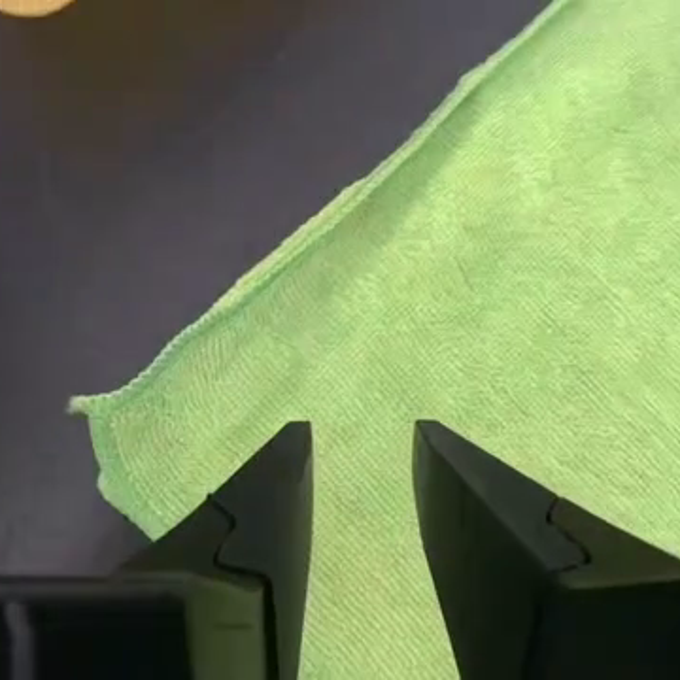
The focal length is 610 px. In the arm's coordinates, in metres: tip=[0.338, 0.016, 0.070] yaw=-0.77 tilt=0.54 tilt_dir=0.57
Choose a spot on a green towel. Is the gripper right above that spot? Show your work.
Green towel: at (599, 284)
Spot straight below the gripper: (306, 453)
Gap right in the picture ≈ 0.100 m
Gap up in the picture ≈ 0.056 m
Picture right, in the arm's axes = (cos(yaw), sin(yaw)) = (cos(-0.77), sin(-0.77)) = (0.718, -0.696)
Picture up, in the arm's axes = (-sin(yaw), cos(yaw)) = (0.696, 0.718)
Move = gap right × picture right + gap up × picture up = 0.100 × (0.718, -0.696) + 0.056 × (0.696, 0.718) = (0.111, -0.029) m
Target = tip + move = (0.338, 0.016) + (0.111, -0.029) = (0.449, -0.013) m
Distance to move = √(0.111² + (-0.029)²) = 0.115 m
Lined up (within 0.02 m)? 0.115 ≥ 0.02, so no
